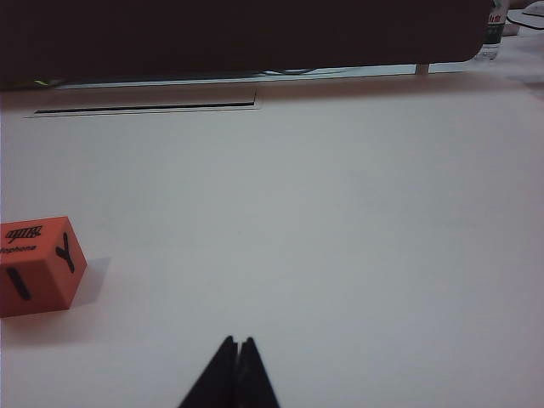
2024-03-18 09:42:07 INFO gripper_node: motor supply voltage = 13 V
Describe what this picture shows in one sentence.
A mostly empty white table has a reddish-orange block with black markings at its left side, with a dark panel across the top and the dark tip of a gripper at the bottom.
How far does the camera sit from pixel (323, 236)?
It's about 13.7 inches away.
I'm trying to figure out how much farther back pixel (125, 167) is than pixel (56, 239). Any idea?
Roughly 7.7 inches farther from the camera.
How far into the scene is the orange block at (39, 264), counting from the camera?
Around 10.4 inches.
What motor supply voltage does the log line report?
13 V
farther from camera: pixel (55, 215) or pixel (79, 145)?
Pixel (79, 145) is farther.
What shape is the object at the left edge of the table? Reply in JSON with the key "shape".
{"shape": "cube"}
